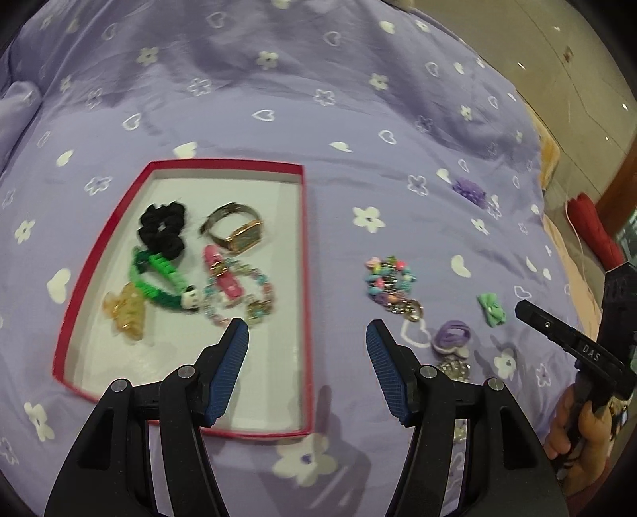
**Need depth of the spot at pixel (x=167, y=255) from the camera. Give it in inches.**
I'd say 7.8 in.

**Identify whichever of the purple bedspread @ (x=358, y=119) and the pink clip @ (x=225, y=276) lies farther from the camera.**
It would be the purple bedspread.

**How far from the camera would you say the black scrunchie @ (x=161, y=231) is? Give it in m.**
Somewhere near 0.208 m.

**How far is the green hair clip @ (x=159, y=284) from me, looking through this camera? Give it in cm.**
That's 19.6 cm.

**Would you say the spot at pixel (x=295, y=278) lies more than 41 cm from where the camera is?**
Nope.

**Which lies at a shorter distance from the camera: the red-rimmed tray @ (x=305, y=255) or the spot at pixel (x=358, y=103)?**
The red-rimmed tray @ (x=305, y=255) sits closer.

